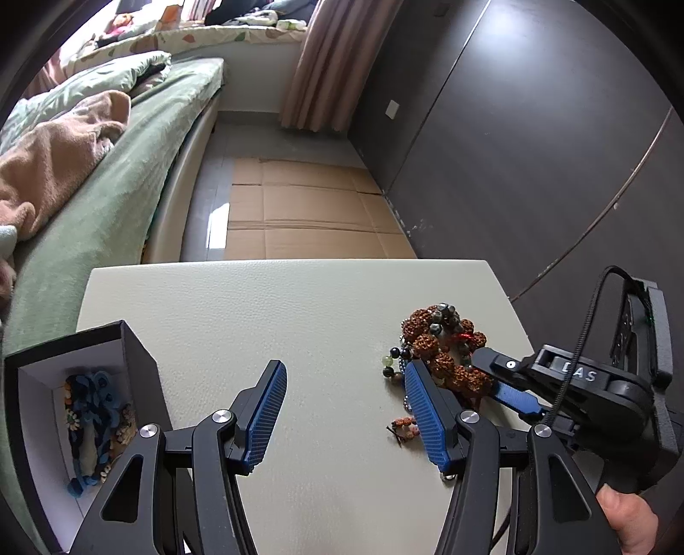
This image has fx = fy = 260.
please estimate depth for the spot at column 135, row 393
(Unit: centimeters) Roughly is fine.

8 cm

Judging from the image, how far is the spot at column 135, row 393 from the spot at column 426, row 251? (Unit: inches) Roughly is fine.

38 in

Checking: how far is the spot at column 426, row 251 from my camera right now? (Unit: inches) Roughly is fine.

37 in

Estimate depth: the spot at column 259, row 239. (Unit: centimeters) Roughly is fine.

81 cm

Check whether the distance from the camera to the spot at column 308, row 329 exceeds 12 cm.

yes

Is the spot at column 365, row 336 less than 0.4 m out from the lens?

yes

